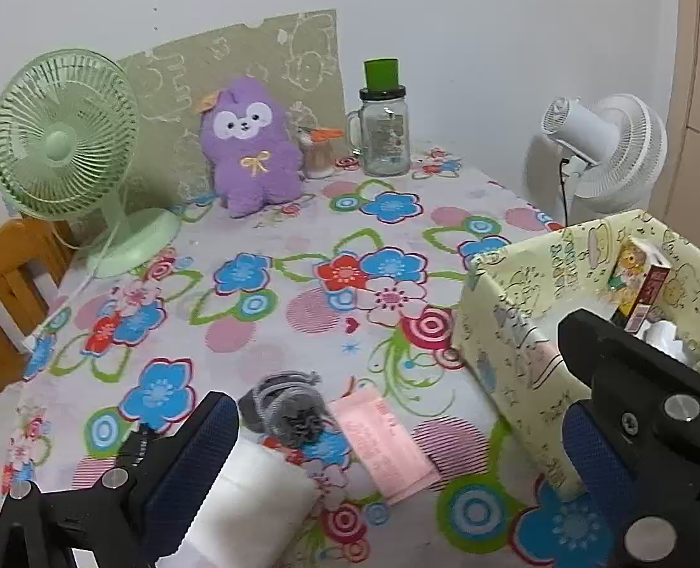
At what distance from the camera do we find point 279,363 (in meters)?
0.337

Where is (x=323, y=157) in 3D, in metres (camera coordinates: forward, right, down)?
(0.627, -0.047, -0.209)

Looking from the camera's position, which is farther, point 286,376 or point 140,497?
point 286,376

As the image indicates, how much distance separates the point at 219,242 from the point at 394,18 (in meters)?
0.498

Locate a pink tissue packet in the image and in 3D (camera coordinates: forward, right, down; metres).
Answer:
(385, 441), at (0.253, 0.022, 0.108)

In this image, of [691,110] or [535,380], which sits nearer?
[535,380]

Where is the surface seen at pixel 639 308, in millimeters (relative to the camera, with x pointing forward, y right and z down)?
(263, 241, 21)

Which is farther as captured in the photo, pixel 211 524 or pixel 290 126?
pixel 290 126

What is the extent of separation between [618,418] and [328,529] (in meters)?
0.214

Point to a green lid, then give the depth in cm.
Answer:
[381,74], 52.6 cm

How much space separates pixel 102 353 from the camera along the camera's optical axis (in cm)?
37.4

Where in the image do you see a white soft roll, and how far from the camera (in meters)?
[254,508], 0.212 meters

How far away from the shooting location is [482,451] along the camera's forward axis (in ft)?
0.796

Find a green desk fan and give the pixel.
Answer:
(66, 139)

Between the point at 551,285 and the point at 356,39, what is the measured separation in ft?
1.837

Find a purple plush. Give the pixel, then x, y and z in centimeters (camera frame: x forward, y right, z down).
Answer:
(254, 158), at (54.4, -14.3, -18.2)

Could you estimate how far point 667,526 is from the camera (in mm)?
33

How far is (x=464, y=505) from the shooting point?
0.708 ft

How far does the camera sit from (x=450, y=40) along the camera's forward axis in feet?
2.098

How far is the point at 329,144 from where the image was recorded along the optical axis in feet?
2.037

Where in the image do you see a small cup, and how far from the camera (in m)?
[318, 152], 0.616 m

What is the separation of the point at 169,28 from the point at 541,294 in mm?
652

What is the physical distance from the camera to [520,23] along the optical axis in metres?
0.644
